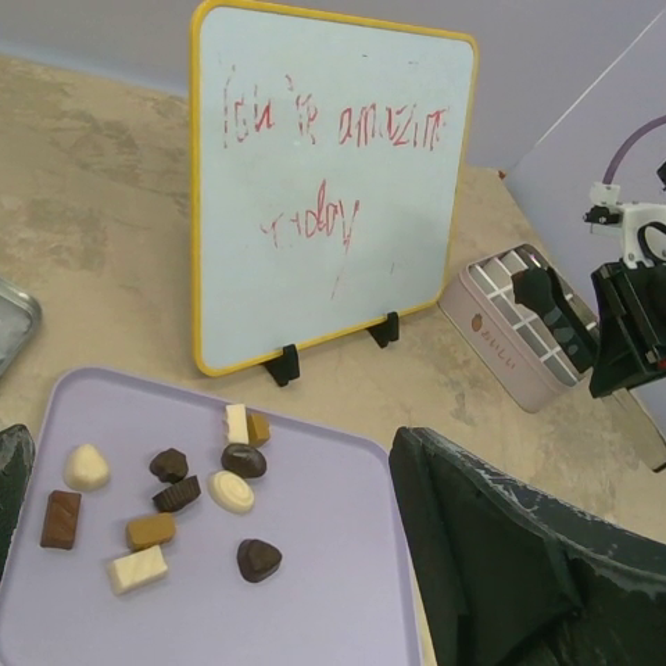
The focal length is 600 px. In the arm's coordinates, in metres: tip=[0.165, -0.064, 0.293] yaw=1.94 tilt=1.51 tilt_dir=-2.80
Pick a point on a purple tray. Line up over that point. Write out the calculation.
Purple tray: at (326, 613)
Where the gripper would land: (50, 656)
Error right in the image ≈ 0.192 m
Error up in the image ≈ 0.044 m
Image right, in the arm's axes = (cos(yaw), sin(yaw)) = (cos(1.94), sin(1.94)) = (-0.361, 0.933)
Image up, in the arm's axes = (-sin(yaw), cos(yaw)) = (-0.933, -0.361)
Move = error right × image right + error up × image up = 0.192 × (-0.361, 0.933) + 0.044 × (-0.933, -0.361) = (-0.110, 0.163) m
Goal = tip + move = (0.165, -0.064) + (-0.110, 0.163) = (0.055, 0.099) m
Length of the move = √((-0.110)² + 0.163²) = 0.197 m
Lined up already (within 0.02 m)? 0.197 ≥ 0.02, so no
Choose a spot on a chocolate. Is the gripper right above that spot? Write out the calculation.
Chocolate: at (167, 468)
Where the gripper would land: (50, 656)
Error right in the image ≈ 0.055 m
Error up in the image ≈ 0.127 m
Image right, in the arm's axes = (cos(yaw), sin(yaw)) = (cos(1.94), sin(1.94)) = (-0.361, 0.933)
Image up, in the arm's axes = (-sin(yaw), cos(yaw)) = (-0.933, -0.361)
Move = error right × image right + error up × image up = 0.055 × (-0.361, 0.933) + 0.127 × (-0.933, -0.361) = (-0.138, 0.005) m
Goal = tip + move = (0.165, -0.064) + (-0.138, 0.005) = (0.027, -0.059) m
Length of the move = √((-0.138)² + 0.005²) = 0.138 m
Lined up (within 0.02 m)? 0.138 ≥ 0.02, so no
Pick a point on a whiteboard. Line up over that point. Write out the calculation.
Whiteboard: at (330, 93)
Where the gripper would land: (50, 656)
Error right in the image ≈ 0.112 m
Error up in the image ≈ 0.381 m
Image right, in the arm's axes = (cos(yaw), sin(yaw)) = (cos(1.94), sin(1.94)) = (-0.361, 0.933)
Image up, in the arm's axes = (-sin(yaw), cos(yaw)) = (-0.933, -0.361)
Move = error right × image right + error up × image up = 0.112 × (-0.361, 0.933) + 0.381 × (-0.933, -0.361) = (-0.396, -0.033) m
Goal = tip + move = (0.165, -0.064) + (-0.396, -0.033) = (-0.231, -0.097) m
Length of the move = √((-0.396)² + (-0.033)²) = 0.397 m
Lined up already (within 0.02 m)? 0.397 ≥ 0.02, so no
